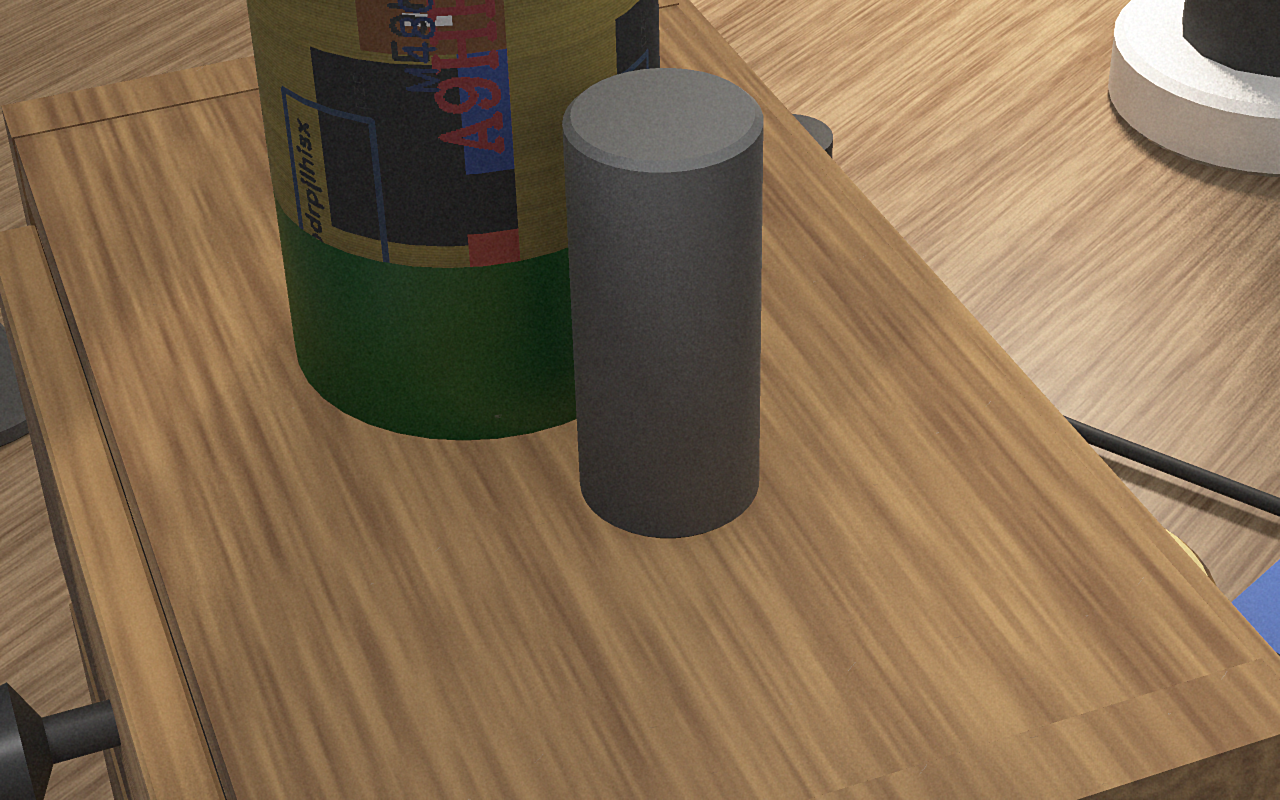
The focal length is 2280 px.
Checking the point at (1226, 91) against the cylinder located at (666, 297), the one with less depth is the cylinder located at (666, 297).
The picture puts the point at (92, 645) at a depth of 50 cm.
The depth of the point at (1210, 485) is 81 cm.
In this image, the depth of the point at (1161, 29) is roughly 102 cm.
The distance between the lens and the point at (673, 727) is 38 cm.
